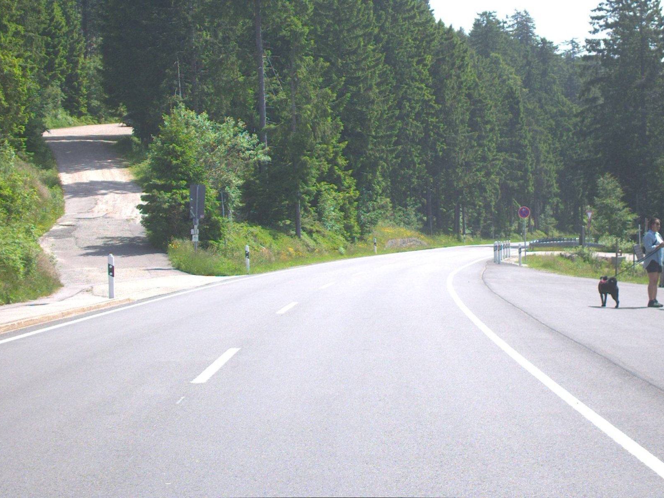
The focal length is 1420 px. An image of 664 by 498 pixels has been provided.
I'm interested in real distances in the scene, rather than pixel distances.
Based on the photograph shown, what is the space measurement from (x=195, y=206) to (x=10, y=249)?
952 inches

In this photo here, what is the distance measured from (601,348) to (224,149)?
43596 millimetres

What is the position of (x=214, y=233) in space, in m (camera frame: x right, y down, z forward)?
(-4.87, -0.66, 58.92)

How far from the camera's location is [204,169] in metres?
59.3

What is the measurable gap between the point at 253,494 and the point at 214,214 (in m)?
45.8

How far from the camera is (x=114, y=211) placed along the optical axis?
70572 millimetres

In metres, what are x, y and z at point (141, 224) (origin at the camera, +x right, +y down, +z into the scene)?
(-8.72, -1.12, 64.99)

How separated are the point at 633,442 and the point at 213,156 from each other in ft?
168

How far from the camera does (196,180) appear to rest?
58.6 metres

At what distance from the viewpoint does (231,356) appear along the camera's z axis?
16535 mm

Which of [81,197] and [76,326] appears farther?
[81,197]

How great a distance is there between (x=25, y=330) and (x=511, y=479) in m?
14.6

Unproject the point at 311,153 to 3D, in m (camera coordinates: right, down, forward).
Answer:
(-1.16, -5.29, 79.05)

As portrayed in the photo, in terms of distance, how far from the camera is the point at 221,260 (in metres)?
53.1

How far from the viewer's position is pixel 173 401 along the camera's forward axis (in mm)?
12426

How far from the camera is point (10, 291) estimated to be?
106 feet

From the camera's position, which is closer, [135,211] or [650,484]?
[650,484]

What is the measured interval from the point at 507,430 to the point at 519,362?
5469mm

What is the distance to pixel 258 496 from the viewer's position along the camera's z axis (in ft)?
27.0

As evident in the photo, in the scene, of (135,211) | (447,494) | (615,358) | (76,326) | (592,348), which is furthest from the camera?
(135,211)

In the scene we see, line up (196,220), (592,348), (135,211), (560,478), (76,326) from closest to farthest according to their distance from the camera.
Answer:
1. (560,478)
2. (592,348)
3. (76,326)
4. (196,220)
5. (135,211)

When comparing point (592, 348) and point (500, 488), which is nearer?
point (500, 488)

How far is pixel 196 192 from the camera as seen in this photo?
58.3 m
